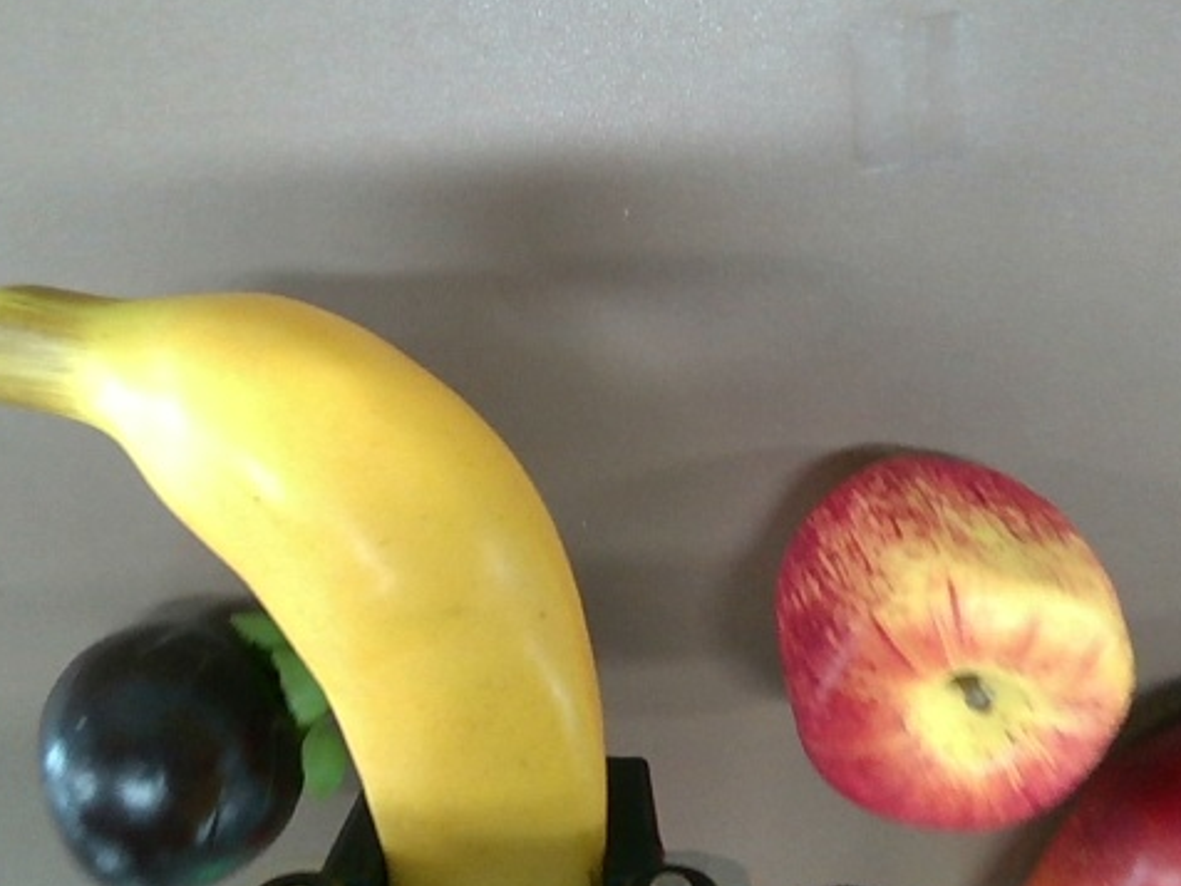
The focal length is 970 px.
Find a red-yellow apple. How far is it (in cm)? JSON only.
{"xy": [951, 626], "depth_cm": 17.6}
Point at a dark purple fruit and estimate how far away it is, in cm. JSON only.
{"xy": [169, 733], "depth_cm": 20.4}
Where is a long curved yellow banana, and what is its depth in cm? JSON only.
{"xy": [333, 472], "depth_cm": 11.1}
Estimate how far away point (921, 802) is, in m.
0.190
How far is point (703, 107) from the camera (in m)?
0.204
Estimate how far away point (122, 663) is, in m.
0.211
